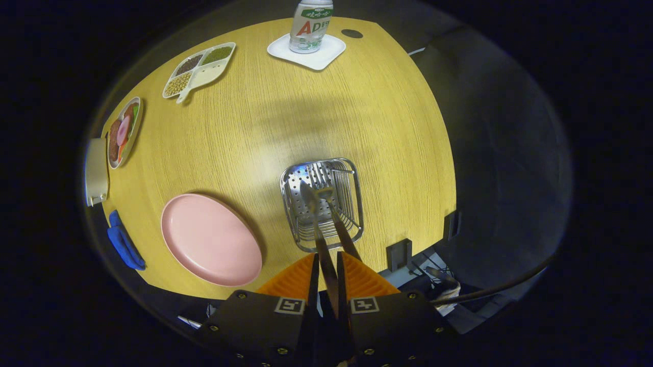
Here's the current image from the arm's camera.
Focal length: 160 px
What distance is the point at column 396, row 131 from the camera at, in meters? I'd estimate 0.286 meters.
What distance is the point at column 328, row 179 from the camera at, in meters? I'd estimate 0.252 meters.
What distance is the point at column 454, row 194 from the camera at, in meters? I'd estimate 0.353 meters.
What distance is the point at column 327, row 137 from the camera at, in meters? I'd estimate 0.255 meters.
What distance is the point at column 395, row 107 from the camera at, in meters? I'd estimate 0.280 meters.
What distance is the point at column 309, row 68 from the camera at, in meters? I'd estimate 0.229 meters.
